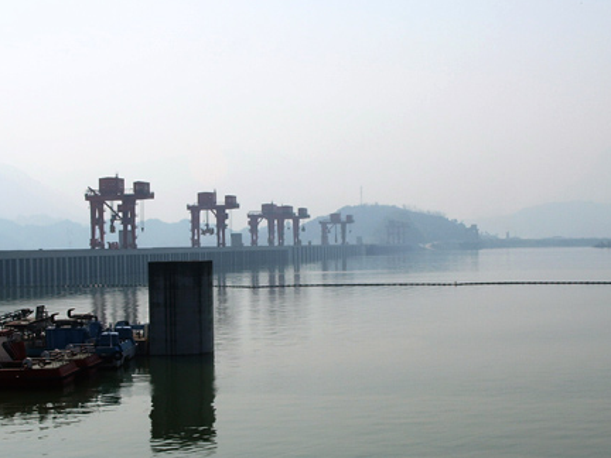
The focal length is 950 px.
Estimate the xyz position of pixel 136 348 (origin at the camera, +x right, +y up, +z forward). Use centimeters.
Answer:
(-1227, -878, 6948)

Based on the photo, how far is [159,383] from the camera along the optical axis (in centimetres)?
5833

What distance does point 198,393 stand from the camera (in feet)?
178

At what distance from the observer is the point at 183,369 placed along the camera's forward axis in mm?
64054

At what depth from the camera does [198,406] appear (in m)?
50.0

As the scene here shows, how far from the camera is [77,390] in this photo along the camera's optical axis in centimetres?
5649

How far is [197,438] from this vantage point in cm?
4125

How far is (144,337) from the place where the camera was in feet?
242

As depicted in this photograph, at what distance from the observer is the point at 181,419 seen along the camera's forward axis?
1826 inches

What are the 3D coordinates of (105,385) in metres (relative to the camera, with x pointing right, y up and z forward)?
(-12.22, -9.63, 58.41)

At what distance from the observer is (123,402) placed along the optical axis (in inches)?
2052

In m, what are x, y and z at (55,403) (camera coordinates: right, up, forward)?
(-13.60, -9.60, 52.18)
